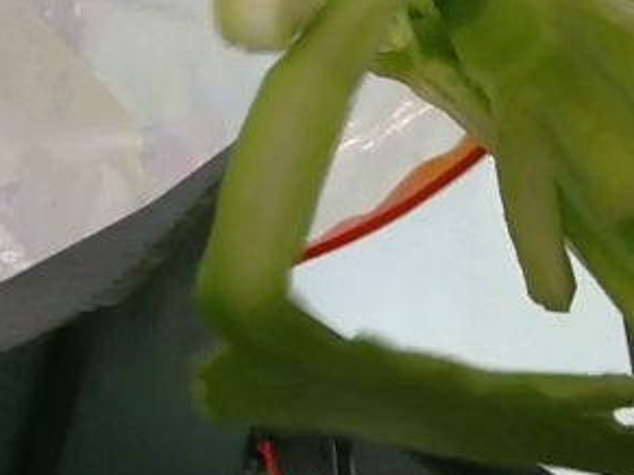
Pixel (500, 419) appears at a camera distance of 3.9in.
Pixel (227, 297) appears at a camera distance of 3.9in.
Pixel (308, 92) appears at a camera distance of 3.9in.
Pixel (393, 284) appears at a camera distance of 14.9in.
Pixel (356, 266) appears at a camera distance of 15.8in.
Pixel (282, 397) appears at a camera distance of 4.0in.
